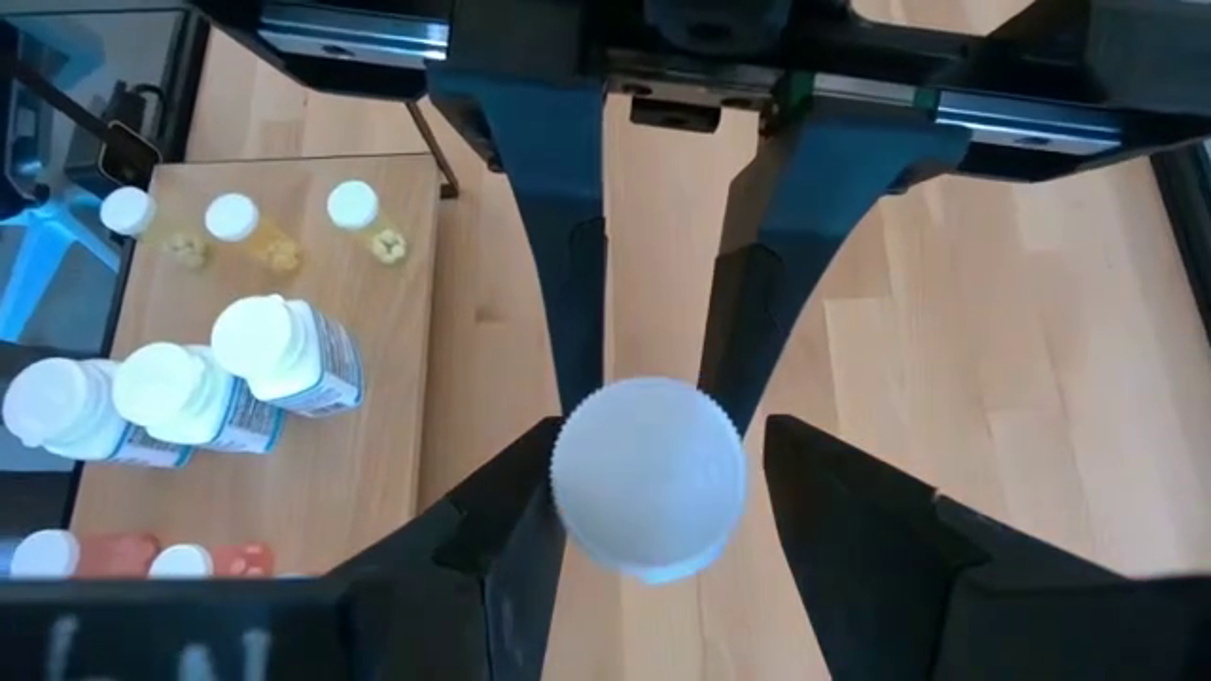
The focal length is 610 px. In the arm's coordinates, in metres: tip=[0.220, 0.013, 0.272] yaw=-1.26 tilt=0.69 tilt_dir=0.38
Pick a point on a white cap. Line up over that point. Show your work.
White cap: at (649, 462)
Going straight down, the gripper lands at: (663, 437)
Gap right in the image ≈ -0.003 m
Gap up in the image ≈ -0.007 m
Image right, in the arm's axes = (cos(yaw), sin(yaw)) = (cos(-1.26), sin(-1.26)) = (0.306, -0.952)
Image up, in the arm's axes = (-sin(yaw), cos(yaw)) = (0.952, 0.306)
Move = gap right × image right + gap up × image up = -0.003 × (0.306, -0.952) + (-0.007) × (0.952, 0.306) = (-0.008, 0.001) m
Goal = tip + move = (0.220, 0.013) + (-0.008, 0.001) = (0.212, 0.014) m
Length of the move = √((-0.008)² + 0.001²) = 0.008 m
Lined up already (within 0.02 m)? 0.008 < 0.02, so yes
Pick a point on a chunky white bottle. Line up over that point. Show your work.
Chunky white bottle: at (178, 396)
Going straight down, the gripper lands at: (663, 437)
Gap right in the image ≈ -0.222 m
Gap up in the image ≈ 0.045 m
Image right, in the arm's axes = (cos(yaw), sin(yaw)) = (cos(-1.26), sin(-1.26)) = (0.306, -0.952)
Image up, in the arm's axes = (-sin(yaw), cos(yaw)) = (0.952, 0.306)
Move = gap right × image right + gap up × image up = -0.222 × (0.306, -0.952) + 0.045 × (0.952, 0.306) = (-0.025, 0.225) m
Goal = tip + move = (0.220, 0.013) + (-0.025, 0.225) = (0.195, 0.238) m
Length of the move = √((-0.025)² + 0.225²) = 0.226 m
Lined up already (within 0.02 m)? 0.226 ≥ 0.02, so no
